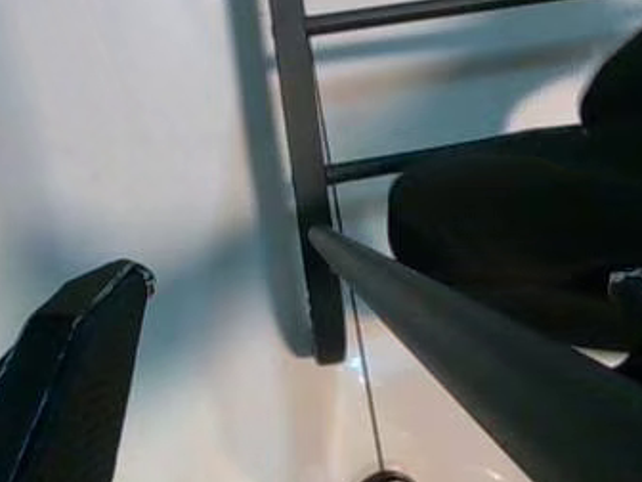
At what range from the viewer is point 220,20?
677 mm

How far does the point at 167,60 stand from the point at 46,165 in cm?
13.8

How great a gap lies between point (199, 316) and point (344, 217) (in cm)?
15.1

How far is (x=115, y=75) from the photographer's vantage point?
0.670m

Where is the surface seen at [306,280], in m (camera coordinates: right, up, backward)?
(-0.012, -0.032, -0.663)

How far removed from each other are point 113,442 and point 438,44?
2.066 ft

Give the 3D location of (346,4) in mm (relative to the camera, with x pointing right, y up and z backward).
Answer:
(23, 207, -671)

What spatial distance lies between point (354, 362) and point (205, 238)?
0.166m

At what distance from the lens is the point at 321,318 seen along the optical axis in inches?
26.36

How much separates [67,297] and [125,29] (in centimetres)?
62.2

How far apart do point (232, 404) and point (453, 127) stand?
0.993ft

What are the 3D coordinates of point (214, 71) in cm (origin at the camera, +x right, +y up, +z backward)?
(-9.2, 14.7, -66.9)

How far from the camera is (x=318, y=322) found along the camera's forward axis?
0.666 meters

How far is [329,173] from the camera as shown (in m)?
0.644

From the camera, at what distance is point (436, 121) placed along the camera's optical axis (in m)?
0.661

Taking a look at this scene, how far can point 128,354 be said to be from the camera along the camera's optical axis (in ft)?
0.341

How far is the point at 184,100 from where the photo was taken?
668 millimetres

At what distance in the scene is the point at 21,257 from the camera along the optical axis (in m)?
0.678
